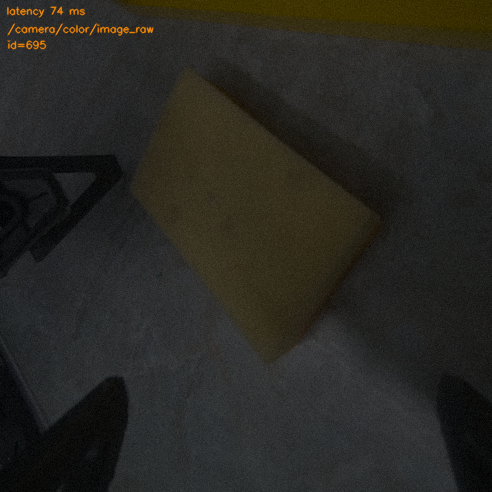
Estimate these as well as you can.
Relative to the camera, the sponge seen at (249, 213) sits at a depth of 135 millimeters.
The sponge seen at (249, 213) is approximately 69 millimeters in width.
